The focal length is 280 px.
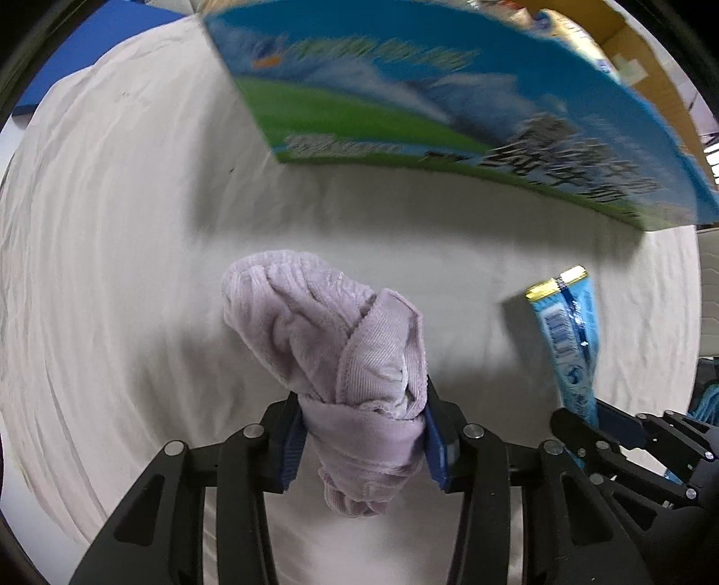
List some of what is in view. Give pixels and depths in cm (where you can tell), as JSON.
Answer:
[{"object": "printed blue-green carton", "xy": [405, 113]}, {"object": "bunched lilac cloth", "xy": [333, 342], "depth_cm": 8.9}]

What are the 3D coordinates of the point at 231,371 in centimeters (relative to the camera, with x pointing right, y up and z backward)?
(-7.4, -3.9, -13.7)

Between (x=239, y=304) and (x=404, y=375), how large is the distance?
0.202 ft

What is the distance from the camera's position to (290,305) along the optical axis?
9.1 centimetres

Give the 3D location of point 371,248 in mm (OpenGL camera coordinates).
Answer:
(4, 27, -138)

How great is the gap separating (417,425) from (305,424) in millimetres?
40

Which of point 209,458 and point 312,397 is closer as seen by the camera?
point 209,458

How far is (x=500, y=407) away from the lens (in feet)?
0.483

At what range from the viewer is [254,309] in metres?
0.089

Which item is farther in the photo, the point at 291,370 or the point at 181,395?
the point at 181,395

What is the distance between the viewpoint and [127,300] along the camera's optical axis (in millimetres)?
126

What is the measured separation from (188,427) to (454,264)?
7.35 inches

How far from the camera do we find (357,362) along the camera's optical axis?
0.085 m

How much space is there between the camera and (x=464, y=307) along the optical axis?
0.142 meters

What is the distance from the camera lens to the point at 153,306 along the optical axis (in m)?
0.130

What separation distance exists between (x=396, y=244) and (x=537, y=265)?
93mm

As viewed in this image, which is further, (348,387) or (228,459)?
(348,387)

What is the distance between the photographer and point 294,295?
0.299 feet
